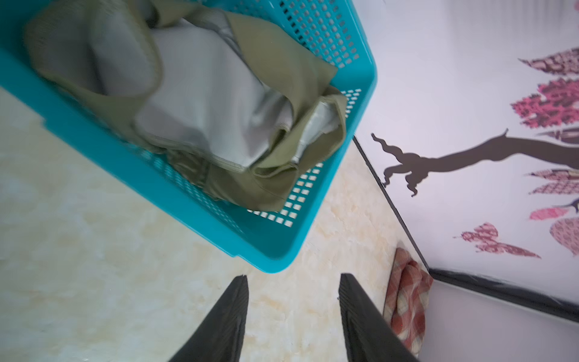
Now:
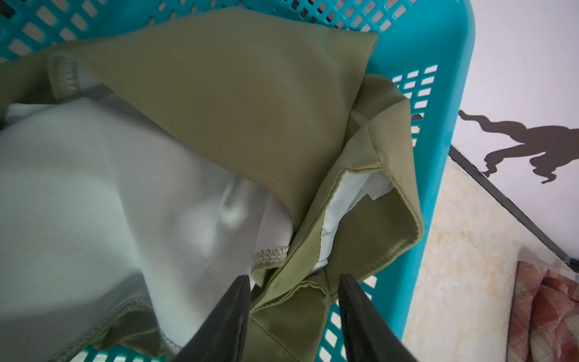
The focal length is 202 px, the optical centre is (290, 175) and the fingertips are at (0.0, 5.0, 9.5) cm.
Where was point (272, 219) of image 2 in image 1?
[286, 113]
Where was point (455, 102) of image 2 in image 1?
[362, 108]
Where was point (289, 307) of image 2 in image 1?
[275, 178]
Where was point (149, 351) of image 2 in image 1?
[190, 178]
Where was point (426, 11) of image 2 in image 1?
[359, 65]
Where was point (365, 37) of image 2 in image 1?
[331, 67]
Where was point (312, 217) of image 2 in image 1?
[302, 120]
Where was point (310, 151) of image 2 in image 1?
[299, 99]
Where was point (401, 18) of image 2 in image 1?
[349, 65]
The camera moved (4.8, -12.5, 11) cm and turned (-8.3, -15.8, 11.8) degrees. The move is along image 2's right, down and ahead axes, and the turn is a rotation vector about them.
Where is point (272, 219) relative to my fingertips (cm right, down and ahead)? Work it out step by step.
Same point in image 1: (286, 113)
Lens distortion: small, but non-square pixels can throw off triangulation
Depth by eye ≈ 11.3 cm
Right of the camera ≈ -1.0 cm
Down from the camera ≈ 2.3 cm
Offset = (right, down, depth) - fingertips = (-1.0, 2.3, 11.3) - (0.0, 5.0, 9.5) = (-1.0, -2.7, 1.8) cm
Is that point where the fingertips would close? no
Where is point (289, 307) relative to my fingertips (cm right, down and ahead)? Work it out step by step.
Same point in image 1: (275, 178)
Lens distortion: small
With the camera's turn undone = (275, 178) rotated by (8.3, 15.8, -11.8) degrees = (329, 146)
Shift in y = 146 - 307 = -161 px
Pixels from centre = 146 - 175 = -29 px
Depth = (focal length · move down - pixels from centre · move ahead) / shift = (202 · (-12.5) - (-29) · 11) / (-161) = (-2525 - (-319)) / (-161) = -2206 / (-161) = 13.7 cm
Right of the camera ≈ 0.0 cm
Down from the camera ≈ 8.4 cm
Offset = (right, down, depth) - fingertips = (0.0, 8.4, 13.7) - (0.0, 5.0, 9.5) = (0.0, 3.4, 4.2) cm
Is that point where the fingertips would close? no
